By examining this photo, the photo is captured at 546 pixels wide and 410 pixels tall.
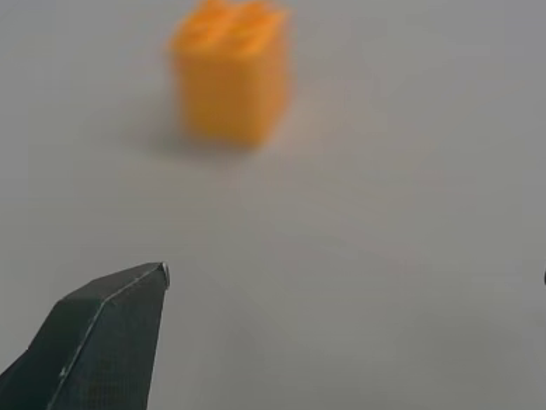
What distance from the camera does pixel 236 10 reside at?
18.8 centimetres

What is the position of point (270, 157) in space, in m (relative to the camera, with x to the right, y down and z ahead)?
(-0.001, -0.015, 0.178)

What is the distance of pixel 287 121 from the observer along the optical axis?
191 millimetres

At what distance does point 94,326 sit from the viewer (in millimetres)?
68

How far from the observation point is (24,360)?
2.54 inches

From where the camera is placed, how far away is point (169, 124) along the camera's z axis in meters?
0.192

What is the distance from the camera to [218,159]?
0.586 feet

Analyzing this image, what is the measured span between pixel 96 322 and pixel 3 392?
13 millimetres

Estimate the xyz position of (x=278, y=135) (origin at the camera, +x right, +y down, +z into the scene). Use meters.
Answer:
(0.002, -0.023, 0.186)

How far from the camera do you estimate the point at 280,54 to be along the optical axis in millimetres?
188

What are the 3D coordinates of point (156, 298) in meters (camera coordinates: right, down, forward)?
(-0.020, 0.016, 0.094)

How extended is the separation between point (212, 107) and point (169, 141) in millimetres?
18

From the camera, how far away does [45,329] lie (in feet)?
0.226

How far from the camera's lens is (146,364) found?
8.8 cm
